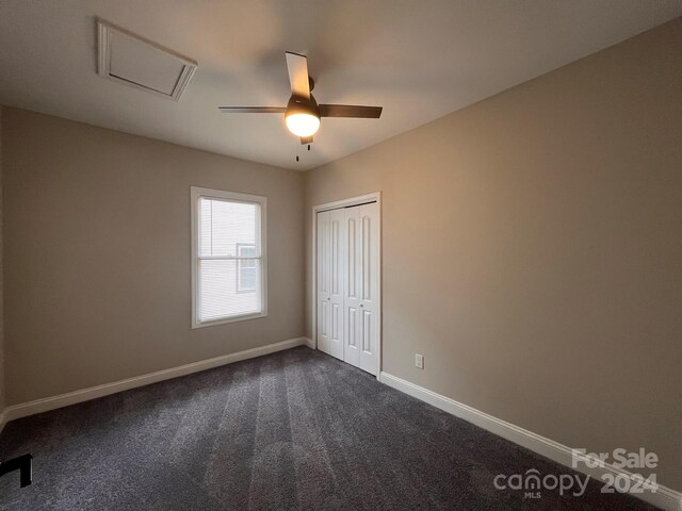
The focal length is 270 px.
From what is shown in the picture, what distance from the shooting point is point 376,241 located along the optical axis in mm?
3232

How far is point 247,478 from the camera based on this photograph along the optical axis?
5.92 ft

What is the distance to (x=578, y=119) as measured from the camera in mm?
1859

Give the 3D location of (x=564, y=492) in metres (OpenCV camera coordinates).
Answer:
(1.40, 1.48, 1.71)

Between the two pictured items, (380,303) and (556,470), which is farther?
(380,303)

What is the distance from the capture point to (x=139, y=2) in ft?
4.74

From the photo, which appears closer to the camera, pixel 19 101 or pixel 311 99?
pixel 311 99

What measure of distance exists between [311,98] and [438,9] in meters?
0.87

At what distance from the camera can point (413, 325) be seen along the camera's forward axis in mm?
2859

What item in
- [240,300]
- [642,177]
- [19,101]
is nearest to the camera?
[642,177]

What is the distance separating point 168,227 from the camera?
128 inches

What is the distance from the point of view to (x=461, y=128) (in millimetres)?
2475

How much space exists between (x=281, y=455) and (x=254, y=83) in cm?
281

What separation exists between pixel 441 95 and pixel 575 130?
993 millimetres

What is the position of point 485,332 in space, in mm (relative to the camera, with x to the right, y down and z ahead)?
(1223, 654, 2320)

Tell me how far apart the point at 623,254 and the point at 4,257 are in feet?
15.6

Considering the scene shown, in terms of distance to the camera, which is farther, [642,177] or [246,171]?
[246,171]

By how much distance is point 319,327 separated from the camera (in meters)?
4.19

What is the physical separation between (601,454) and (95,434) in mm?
3732

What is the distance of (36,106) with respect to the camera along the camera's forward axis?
96.0 inches

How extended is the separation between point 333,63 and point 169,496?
9.79ft

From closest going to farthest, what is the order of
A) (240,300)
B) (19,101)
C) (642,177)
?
1. (642,177)
2. (19,101)
3. (240,300)

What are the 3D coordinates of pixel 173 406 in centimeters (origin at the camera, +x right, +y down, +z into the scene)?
(-163, 146, 266)
